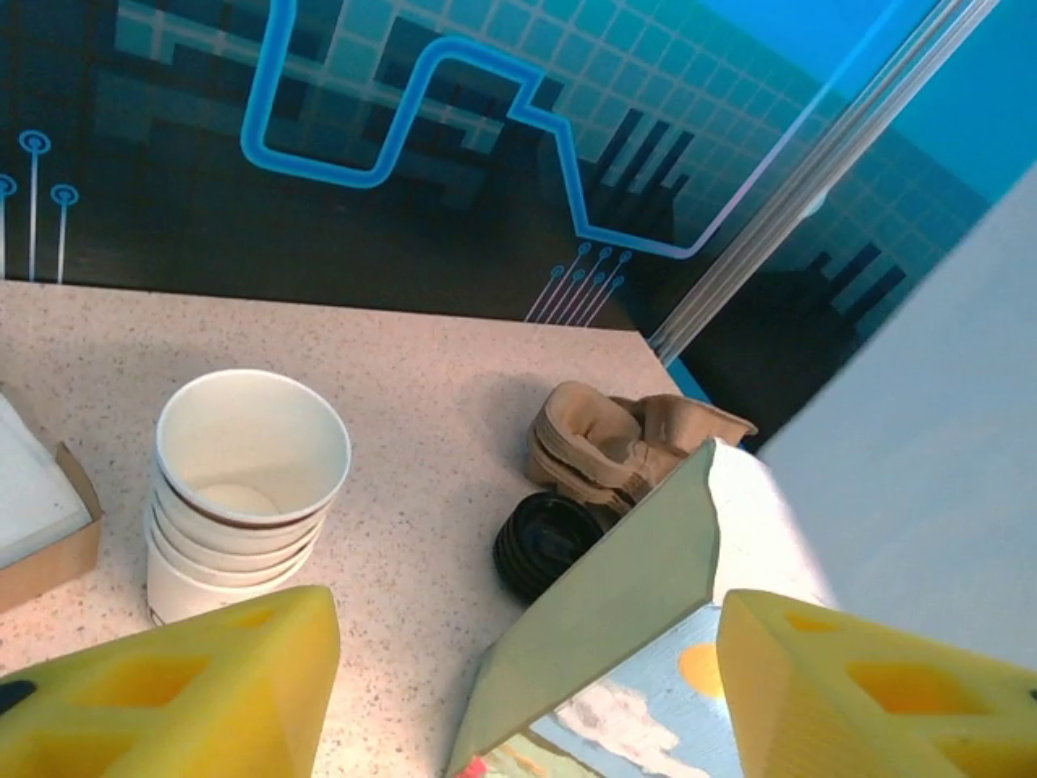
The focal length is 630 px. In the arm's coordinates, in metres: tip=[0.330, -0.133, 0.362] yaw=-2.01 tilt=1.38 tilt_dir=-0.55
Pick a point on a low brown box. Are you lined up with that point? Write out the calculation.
Low brown box: pixel (70, 558)
Going straight down, the gripper lands: below the picture
Offset right in the picture ≈ -0.124 m
Offset up in the picture ≈ 0.161 m
Picture right, in the arm's axes = (cos(yaw), sin(yaw)) = (cos(-2.01), sin(-2.01)) = (-0.425, -0.905)
Picture up, in the arm's axes = (-sin(yaw), cos(yaw)) = (0.905, -0.425)
Move = offset right * picture right + offset up * picture up = -0.124 * (-0.425, -0.905) + 0.161 * (0.905, -0.425) = (0.198, 0.044) m
New position = tip + move = (0.330, -0.133) + (0.198, 0.044) = (0.528, -0.089) m
Distance to move = sqrt(0.198^2 + 0.044^2) = 0.203 m
Lined up (within 0.02 m)? 0.203 >= 0.02, so no
